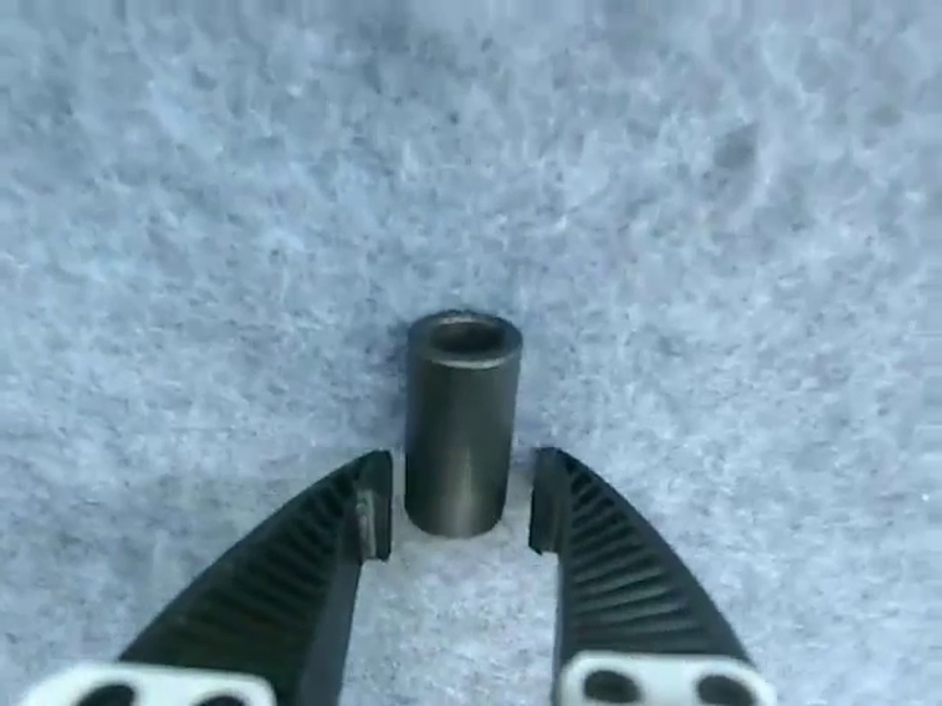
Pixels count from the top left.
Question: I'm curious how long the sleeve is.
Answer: 0.039m

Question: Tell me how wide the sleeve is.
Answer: 0.018m

